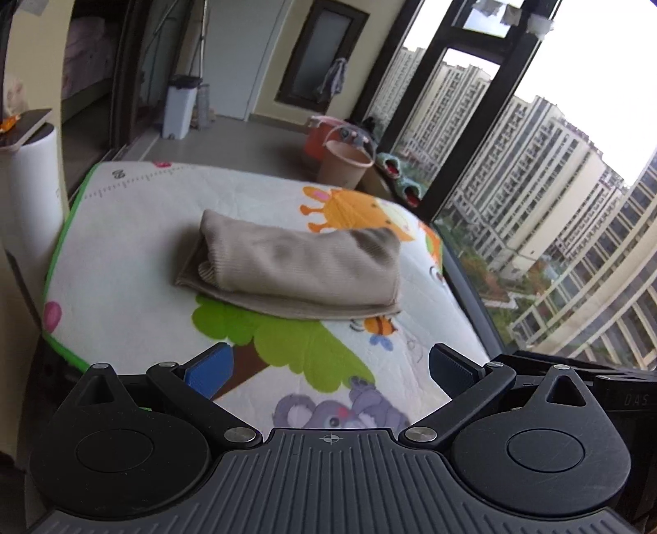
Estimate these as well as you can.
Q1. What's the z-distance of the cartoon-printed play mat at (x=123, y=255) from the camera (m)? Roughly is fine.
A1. 0.38 m.

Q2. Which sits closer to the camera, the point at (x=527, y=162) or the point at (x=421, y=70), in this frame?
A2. The point at (x=527, y=162).

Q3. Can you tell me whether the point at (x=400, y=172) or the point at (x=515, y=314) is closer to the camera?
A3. The point at (x=515, y=314).

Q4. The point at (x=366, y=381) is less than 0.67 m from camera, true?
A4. Yes.

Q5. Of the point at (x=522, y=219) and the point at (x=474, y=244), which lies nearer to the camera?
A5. The point at (x=522, y=219).

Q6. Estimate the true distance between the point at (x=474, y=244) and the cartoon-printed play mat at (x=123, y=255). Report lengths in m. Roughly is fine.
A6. 1.33 m.

